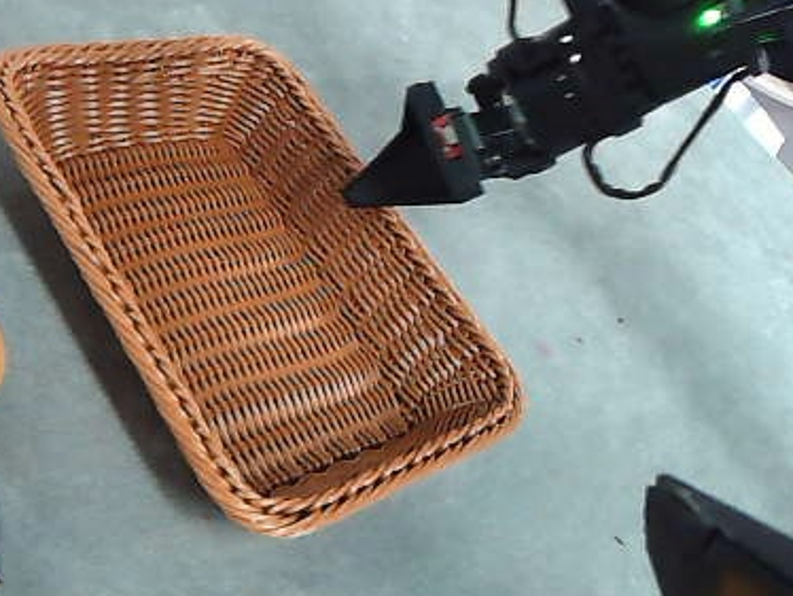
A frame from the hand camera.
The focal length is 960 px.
Sideways move to line up with the wicker basket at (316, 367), please.
Left by 0.2 inches.
Along the gripper's axis, how far is the wicker basket ahead of the jaws?
15.1 inches.
